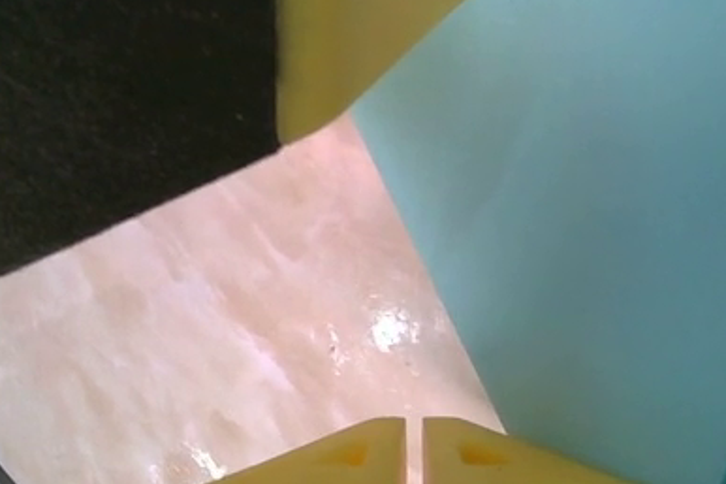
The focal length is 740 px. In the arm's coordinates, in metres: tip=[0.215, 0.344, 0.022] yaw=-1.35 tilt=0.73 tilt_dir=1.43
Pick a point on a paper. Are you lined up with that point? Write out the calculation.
Paper: at (657, 185)
Spot straight below the gripper: (478, 408)
Error right in the picture ~ 0.023 m
Error up in the picture ~ 0.036 m
Picture right, in the arm's axes = (cos(yaw), sin(yaw)) = (cos(-1.35), sin(-1.35)) = (0.219, -0.976)
Picture up, in the arm's axes = (-sin(yaw), cos(yaw)) = (0.976, 0.219)
Move = error right * picture right + error up * picture up = 0.023 * (0.219, -0.976) + 0.036 * (0.976, 0.219) = (0.040, -0.015) m
Target = tip + move = (0.215, 0.344) + (0.040, -0.015) = (0.255, 0.329) m
Length of the move = sqrt(0.040**2 + (-0.015)**2) = 0.043 m
Lined up (within 0.02 m)? 0.043 >= 0.02, so no
